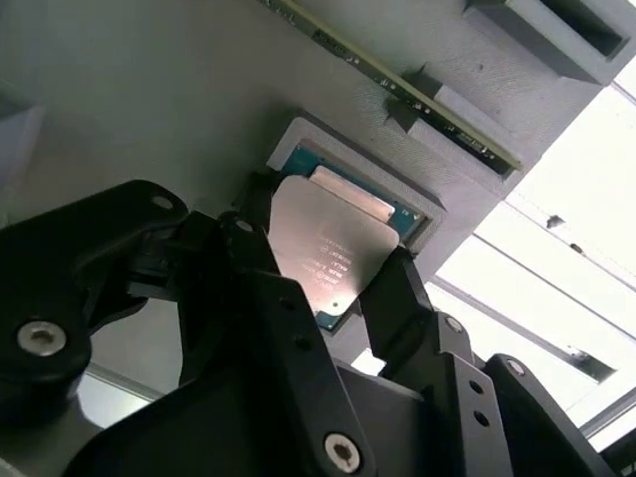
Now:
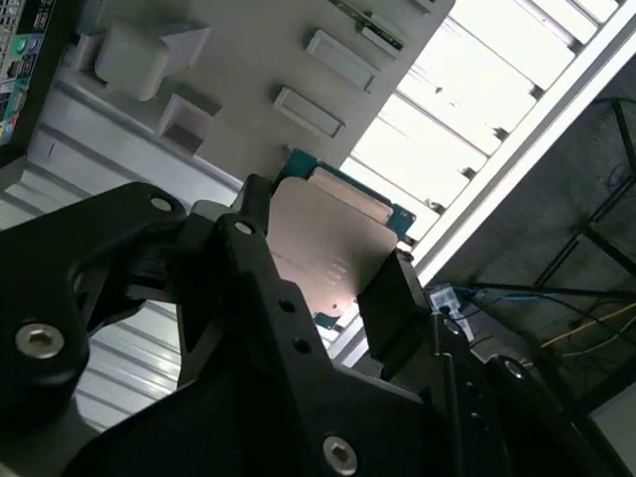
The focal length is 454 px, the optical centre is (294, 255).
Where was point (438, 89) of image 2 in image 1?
[558, 227]
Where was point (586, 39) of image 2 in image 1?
out of view
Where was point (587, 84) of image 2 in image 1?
out of view
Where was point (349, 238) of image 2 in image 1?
moved
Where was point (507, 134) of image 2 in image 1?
out of view
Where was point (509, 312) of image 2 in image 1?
hidden
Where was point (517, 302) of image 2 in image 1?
hidden
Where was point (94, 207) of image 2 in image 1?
on the gripper
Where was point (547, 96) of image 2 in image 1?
out of view
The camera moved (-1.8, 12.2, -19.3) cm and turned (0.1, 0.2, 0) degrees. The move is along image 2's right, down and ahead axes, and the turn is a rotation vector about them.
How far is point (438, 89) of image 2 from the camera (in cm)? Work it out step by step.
Match in image 1: (558, 227)
Lens distortion: small
With the camera's turn undone = (558, 227) rotated by (-0.1, -0.2, 0) degrees = (556, 228)
Disparity in y = 228 − 89 = 139 px
Pixels from centre = 228 − 255 = -27 px
Depth = (focal length × move down − pixels from centre × move ahead) ÷ disparity = (454 × 12.2 − (-27) × (-19.3)) ÷ 139 = (5538.8 − 521.1) ÷ 139 = 5017.7 ÷ 139 = 36.1 cm
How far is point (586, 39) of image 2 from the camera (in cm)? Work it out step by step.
Match in image 1: out of view, so can't triangulate
Estimated depth ≈ 33.9 cm
